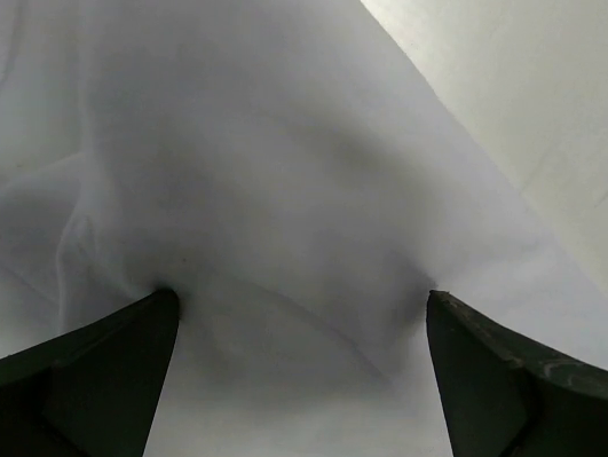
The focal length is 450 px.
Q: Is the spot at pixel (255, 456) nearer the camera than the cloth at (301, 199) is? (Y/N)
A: N
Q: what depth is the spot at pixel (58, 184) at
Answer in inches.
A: 5.0 inches, roughly.
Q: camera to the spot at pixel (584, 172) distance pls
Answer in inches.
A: 6.0 inches or so.
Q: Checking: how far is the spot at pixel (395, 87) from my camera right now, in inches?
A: I'd say 5.1 inches.
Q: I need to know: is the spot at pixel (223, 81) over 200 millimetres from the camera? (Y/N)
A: N
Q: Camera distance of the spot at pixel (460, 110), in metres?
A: Maybe 0.136 metres.
